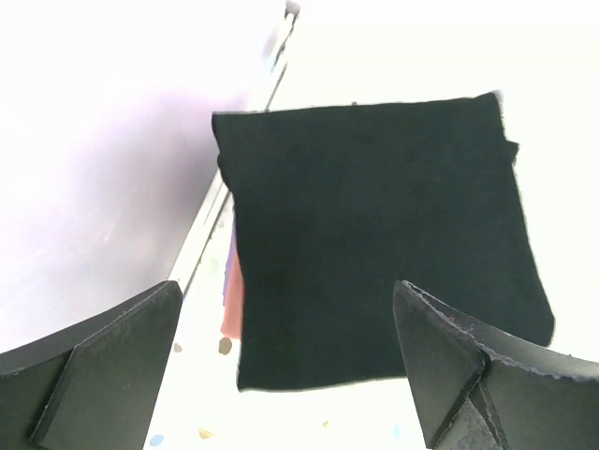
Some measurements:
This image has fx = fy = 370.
**hey which is further back, the spot at (241, 83) or the black t-shirt at pixel (374, 234)**
spot at (241, 83)

**What's the distance to the spot at (540, 133) from the camera position, in cm? Digits only.**
45.5

**Work out how far the spot at (474, 389) is from the camera's viewpoint. (Unit: cm) Digits only.**
8.0

**Determine the distance from the black t-shirt at pixel (374, 234) to the spot at (73, 284). (Unit: cm) Digits only.**
22.0

**The spot at (241, 83) from the side wall at pixel (93, 187), distance, in cm? Digits only.**
22.5

**Which is the far one, the spot at (447, 390) or the side wall at pixel (93, 187)?**
side wall at pixel (93, 187)

**Please determine whether the spot at (411, 306) is closer to the camera than the spot at (73, 284).**
Yes

**How far does the spot at (255, 64) lie from the point of view of this shot, in cm? Digits only.**
41.0

